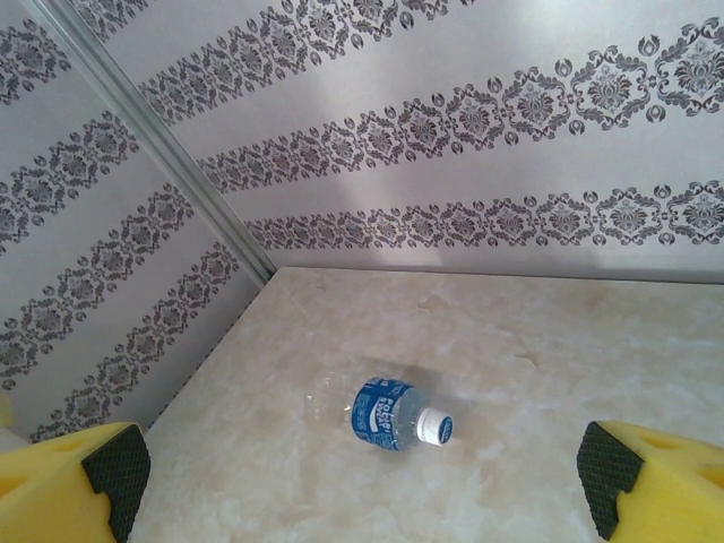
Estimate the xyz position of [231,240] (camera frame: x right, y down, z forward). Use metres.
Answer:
(-0.244, -0.067, 0.829)

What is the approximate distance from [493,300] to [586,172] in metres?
0.18

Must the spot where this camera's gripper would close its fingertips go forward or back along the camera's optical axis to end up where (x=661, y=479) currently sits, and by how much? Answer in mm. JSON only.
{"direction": "back", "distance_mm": 23}

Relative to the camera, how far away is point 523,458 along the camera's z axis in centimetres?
38.4

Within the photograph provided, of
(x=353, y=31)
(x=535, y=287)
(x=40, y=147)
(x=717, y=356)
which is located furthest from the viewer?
(x=40, y=147)

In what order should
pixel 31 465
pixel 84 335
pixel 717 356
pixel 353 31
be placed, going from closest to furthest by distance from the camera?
pixel 31 465, pixel 717 356, pixel 353 31, pixel 84 335

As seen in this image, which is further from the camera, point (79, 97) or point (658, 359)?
point (79, 97)

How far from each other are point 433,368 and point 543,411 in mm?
130

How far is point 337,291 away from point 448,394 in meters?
0.28

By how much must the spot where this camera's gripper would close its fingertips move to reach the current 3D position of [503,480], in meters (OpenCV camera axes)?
(0.120, 0.139, 0.285)

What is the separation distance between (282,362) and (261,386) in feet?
0.14

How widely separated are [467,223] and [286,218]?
0.32 meters

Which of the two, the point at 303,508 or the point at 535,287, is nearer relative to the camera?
the point at 303,508

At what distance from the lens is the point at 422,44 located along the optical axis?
408 mm

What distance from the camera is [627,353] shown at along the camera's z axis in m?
0.41

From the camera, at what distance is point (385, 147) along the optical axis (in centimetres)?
52.1

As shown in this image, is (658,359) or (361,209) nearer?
(658,359)

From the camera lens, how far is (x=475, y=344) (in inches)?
19.59

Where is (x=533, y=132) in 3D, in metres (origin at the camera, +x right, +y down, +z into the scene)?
(0.161, -0.135, 0.418)

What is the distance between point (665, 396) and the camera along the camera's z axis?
36.5 centimetres

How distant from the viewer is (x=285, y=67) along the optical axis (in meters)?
0.51

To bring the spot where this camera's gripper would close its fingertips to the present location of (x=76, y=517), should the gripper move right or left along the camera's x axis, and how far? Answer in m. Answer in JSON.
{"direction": "left", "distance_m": 0.048}

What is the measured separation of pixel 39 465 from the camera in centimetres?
7.2

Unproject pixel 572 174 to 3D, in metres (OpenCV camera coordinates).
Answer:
(0.204, -0.098, 0.428)

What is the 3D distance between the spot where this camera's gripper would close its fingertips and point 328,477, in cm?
40.8

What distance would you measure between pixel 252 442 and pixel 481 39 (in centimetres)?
50.3

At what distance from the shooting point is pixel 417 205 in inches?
22.13
